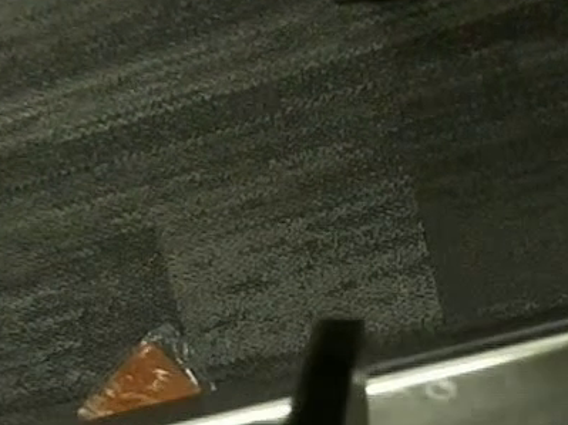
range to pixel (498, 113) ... 113.8 cm
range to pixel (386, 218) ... 119.3 cm
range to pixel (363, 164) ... 120.0 cm
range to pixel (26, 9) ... 136.1 cm
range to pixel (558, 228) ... 111.8 cm
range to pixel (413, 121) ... 117.7 cm
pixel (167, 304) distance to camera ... 129.7 cm
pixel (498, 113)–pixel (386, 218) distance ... 17.5 cm
